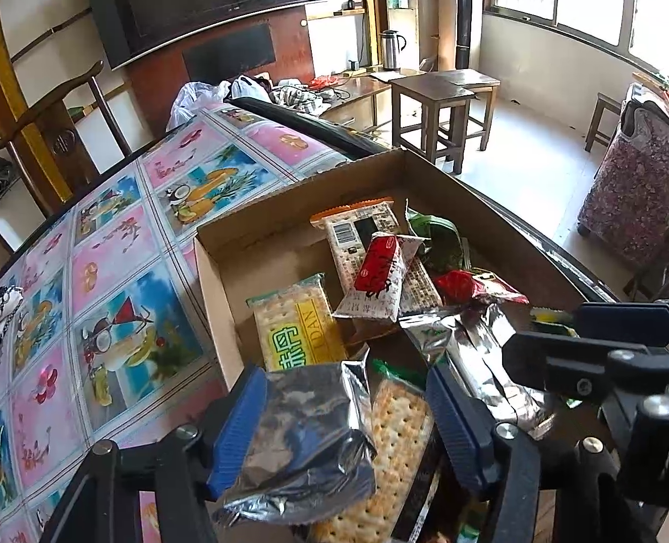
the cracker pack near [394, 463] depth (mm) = 118
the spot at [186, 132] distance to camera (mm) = 460
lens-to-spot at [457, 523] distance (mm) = 99
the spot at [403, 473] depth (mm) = 116
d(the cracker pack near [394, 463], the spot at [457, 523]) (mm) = 46
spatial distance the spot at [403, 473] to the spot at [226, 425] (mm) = 88
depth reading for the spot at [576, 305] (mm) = 156
